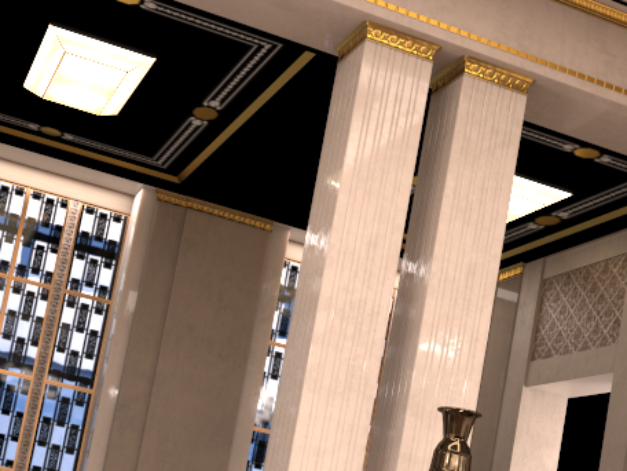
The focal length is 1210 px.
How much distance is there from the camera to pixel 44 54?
45.6ft

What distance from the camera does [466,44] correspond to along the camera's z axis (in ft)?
38.7

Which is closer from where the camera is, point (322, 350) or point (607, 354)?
point (322, 350)

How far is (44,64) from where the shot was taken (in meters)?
14.1

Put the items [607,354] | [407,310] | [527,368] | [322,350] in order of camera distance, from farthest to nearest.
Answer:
1. [527,368]
2. [607,354]
3. [407,310]
4. [322,350]

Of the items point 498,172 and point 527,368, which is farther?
point 527,368

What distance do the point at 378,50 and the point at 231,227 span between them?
6.74m

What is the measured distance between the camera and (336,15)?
38.2 ft

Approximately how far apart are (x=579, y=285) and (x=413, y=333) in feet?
19.0

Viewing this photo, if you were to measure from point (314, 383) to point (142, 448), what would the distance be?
6.71 m

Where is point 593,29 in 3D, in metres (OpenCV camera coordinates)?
(2.73, -1.97, 12.37)

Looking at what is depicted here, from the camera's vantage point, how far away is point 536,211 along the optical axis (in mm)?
16188

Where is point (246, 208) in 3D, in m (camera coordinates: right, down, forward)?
(-0.96, -0.37, 17.78)

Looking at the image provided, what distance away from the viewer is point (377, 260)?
11.2 m

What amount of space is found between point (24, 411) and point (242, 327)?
3356mm

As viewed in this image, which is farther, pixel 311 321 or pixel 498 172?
pixel 498 172

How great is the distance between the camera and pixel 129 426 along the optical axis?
16816 millimetres

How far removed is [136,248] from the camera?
17427 millimetres

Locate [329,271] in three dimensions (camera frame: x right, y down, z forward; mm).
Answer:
(143, 334, 11010)

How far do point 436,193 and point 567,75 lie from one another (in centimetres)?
175

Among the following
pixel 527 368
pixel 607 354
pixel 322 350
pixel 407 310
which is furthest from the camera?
pixel 527 368

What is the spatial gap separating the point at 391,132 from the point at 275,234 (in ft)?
22.7

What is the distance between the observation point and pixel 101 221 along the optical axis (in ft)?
58.8
